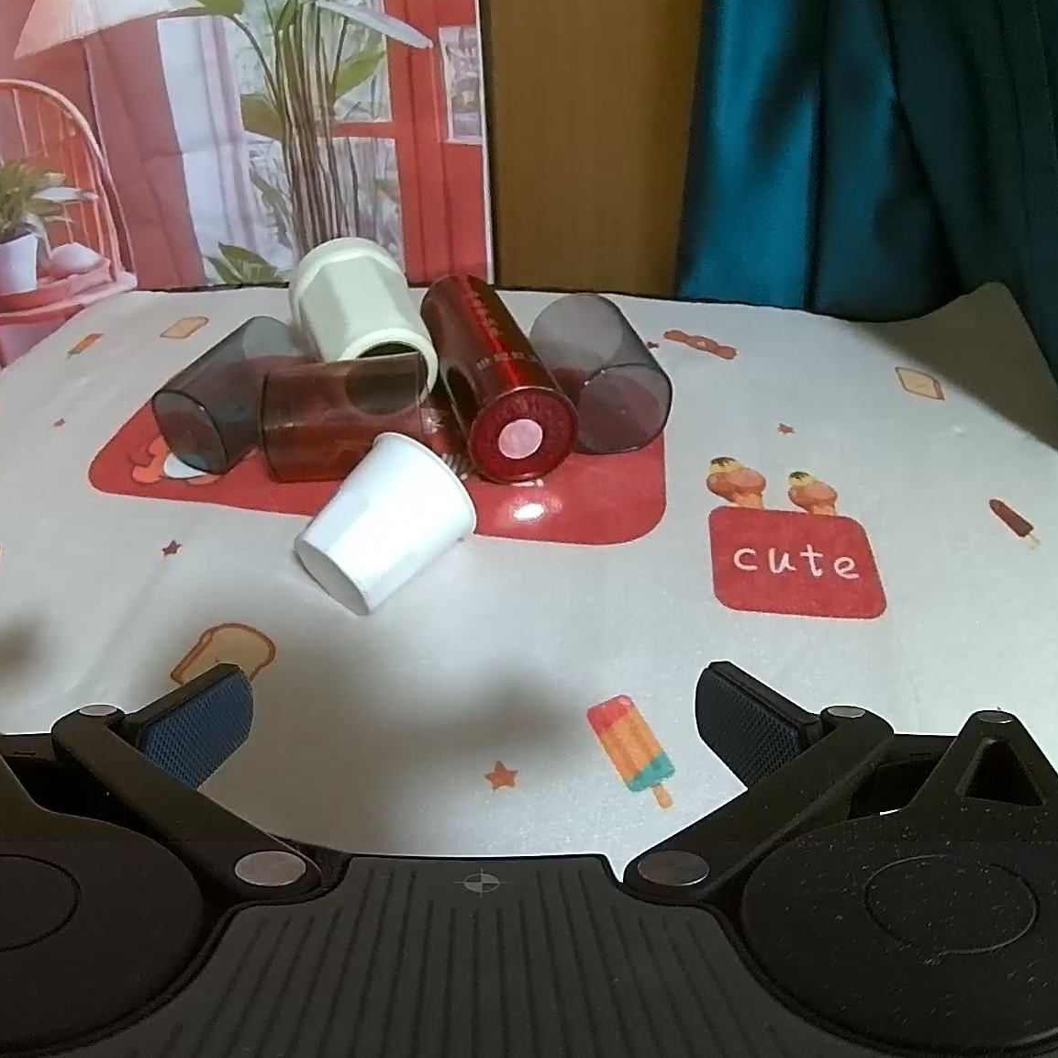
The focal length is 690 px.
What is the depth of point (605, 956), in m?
0.04
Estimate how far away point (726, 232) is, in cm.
54.0
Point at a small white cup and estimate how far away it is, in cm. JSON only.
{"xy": [389, 522], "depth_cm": 29.7}
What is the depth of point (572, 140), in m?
0.63
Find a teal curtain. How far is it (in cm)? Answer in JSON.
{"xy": [919, 77], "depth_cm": 33.9}
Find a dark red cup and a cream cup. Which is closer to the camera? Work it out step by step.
Dark red cup: pixel (502, 380), depth ≈ 36.3 cm
Cream cup: pixel (360, 311), depth ≈ 41.3 cm
Depths: 36.3 < 41.3
Closer to the camera: dark red cup
